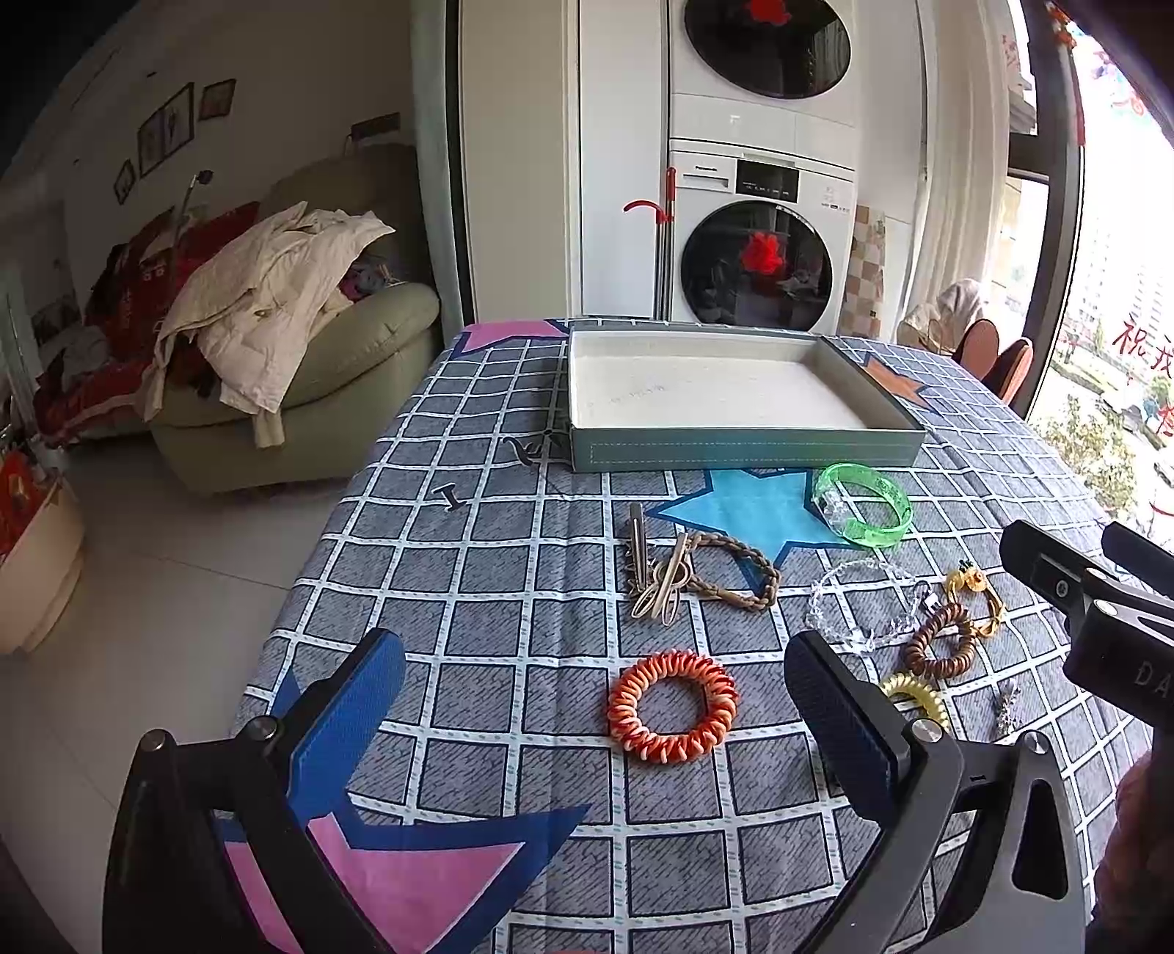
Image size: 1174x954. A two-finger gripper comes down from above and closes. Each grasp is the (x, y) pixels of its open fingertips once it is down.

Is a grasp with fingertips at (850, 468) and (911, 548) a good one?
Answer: No

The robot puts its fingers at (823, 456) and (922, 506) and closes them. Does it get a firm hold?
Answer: No

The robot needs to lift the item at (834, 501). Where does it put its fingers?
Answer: [[813, 514], [914, 511]]

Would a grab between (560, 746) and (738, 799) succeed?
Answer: No

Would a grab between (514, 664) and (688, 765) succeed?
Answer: No

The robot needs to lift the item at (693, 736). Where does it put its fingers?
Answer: [[589, 684], [755, 731]]

